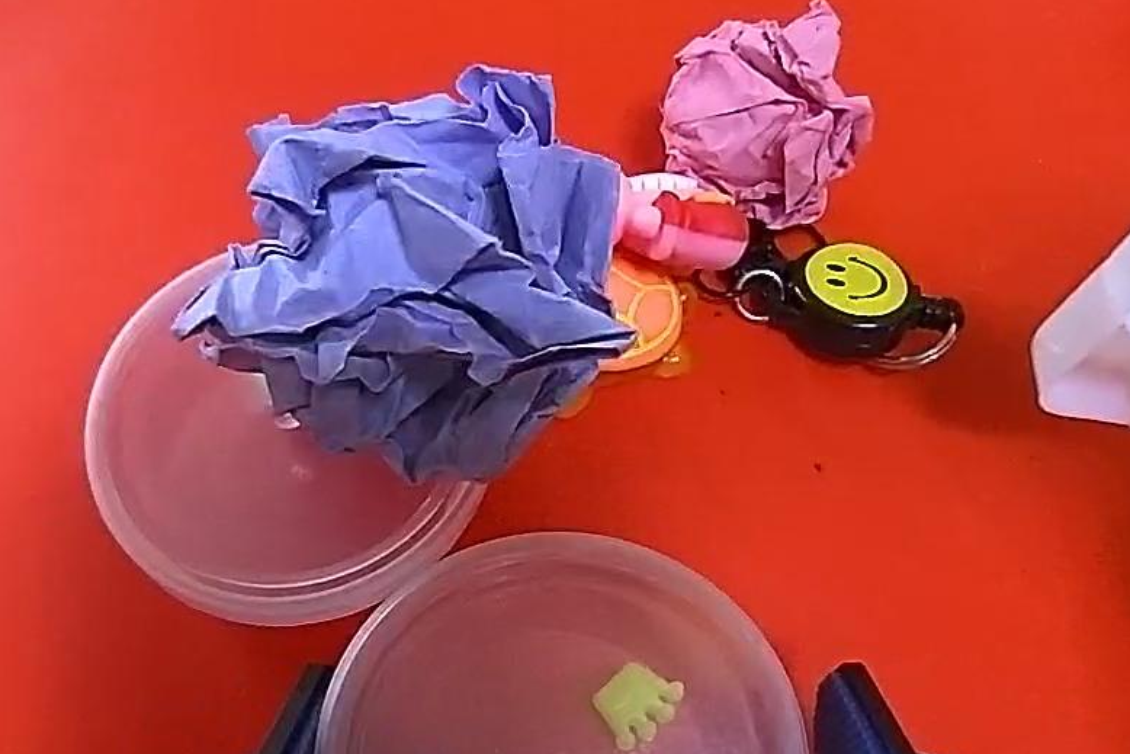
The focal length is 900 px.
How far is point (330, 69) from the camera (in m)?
0.18
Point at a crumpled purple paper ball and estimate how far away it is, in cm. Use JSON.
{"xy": [419, 295], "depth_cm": 9.8}
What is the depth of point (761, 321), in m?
0.17
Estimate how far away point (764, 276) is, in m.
0.16
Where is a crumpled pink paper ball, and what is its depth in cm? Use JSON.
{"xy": [767, 114], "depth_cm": 15.0}
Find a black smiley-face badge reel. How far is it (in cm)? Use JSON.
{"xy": [854, 302], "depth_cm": 15.5}
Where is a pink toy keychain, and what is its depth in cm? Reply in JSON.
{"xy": [687, 230], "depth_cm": 13.9}
